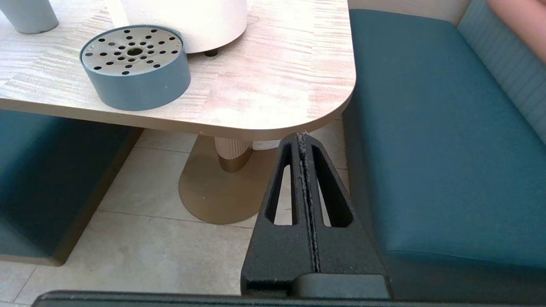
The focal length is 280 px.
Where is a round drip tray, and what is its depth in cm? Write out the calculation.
Location: (135, 66)
Edges: (89, 77), (186, 58)
Apparent size = √((186 - 89)² + (77 - 58)²) = 99 px
Actual size ≈ 11.2 cm
Distance from the camera = focal length × actual size / apparent size = 280 × 11.2 / 99 = 31.7 cm
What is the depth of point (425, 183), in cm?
66.0
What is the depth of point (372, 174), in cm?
71.6
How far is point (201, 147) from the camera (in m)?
1.26
